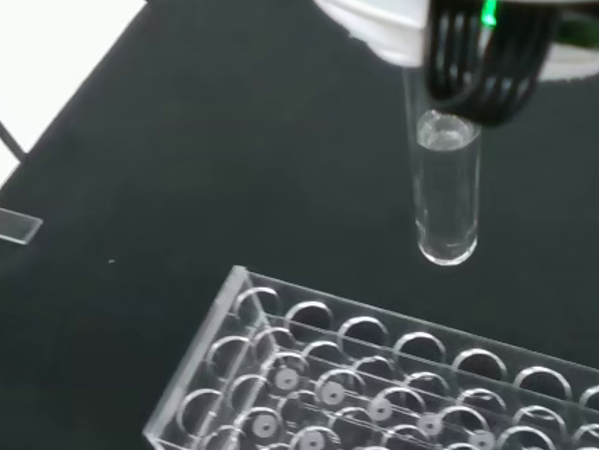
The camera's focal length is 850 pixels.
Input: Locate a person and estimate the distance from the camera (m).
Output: I'd need a view that shows the person, and this one doesn't.
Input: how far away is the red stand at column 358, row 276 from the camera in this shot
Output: I can't spot any red stand.
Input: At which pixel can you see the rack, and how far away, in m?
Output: column 453, row 424, 0.380 m
